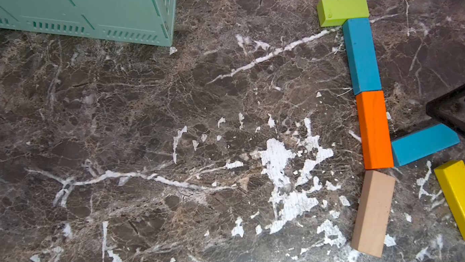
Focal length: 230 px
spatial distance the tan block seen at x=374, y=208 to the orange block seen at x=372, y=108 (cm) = 11.2
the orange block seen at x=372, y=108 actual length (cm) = 8.9
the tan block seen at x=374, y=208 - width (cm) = 3.5
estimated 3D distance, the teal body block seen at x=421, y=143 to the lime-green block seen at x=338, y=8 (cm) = 18.8
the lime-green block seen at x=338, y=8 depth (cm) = 28.7
